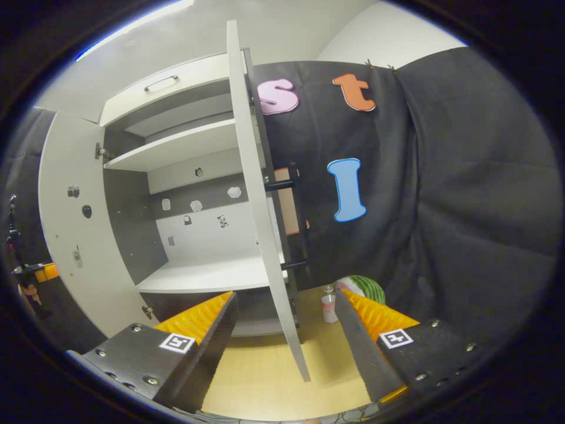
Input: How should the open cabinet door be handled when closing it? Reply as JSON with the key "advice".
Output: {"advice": "Push it gently along its hinged swing and keep the gripper fingers clear of the gap."}
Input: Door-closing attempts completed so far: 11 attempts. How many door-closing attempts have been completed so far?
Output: 11 attempts
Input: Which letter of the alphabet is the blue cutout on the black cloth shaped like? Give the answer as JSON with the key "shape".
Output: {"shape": "letter I"}
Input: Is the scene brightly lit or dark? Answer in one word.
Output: Bright
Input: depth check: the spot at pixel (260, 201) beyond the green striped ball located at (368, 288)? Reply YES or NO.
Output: NO
